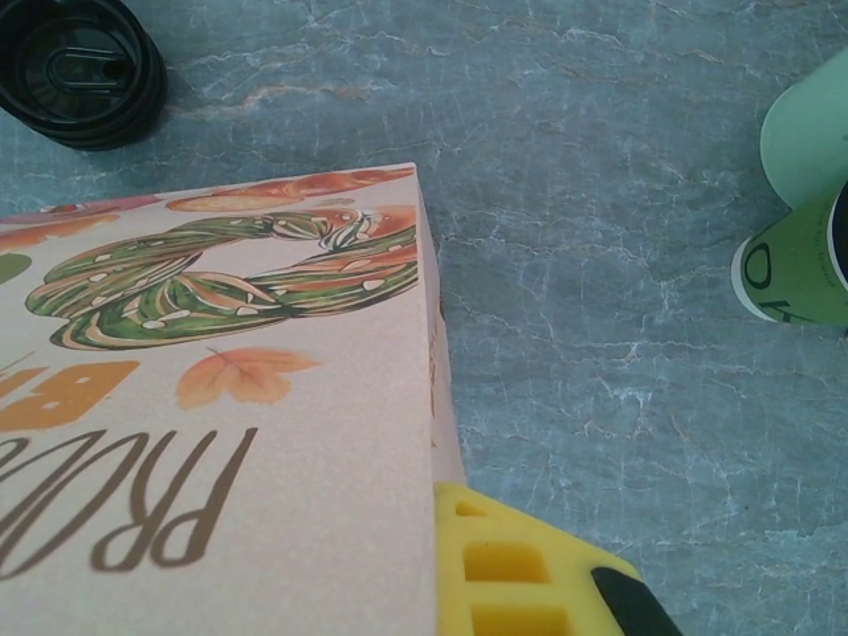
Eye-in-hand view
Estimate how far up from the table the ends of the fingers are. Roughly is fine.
Approx. 23 cm.
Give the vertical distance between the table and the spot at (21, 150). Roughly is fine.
Approx. 0 cm.
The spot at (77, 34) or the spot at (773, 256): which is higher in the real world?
The spot at (773, 256).
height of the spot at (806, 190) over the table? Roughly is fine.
Approx. 2 cm.
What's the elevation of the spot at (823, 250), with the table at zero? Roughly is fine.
Approx. 9 cm.
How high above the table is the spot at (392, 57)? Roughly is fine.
Approx. 0 cm.
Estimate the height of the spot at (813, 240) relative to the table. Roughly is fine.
Approx. 8 cm.
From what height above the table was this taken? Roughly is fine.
Approx. 33 cm.
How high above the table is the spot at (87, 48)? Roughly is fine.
Approx. 3 cm.
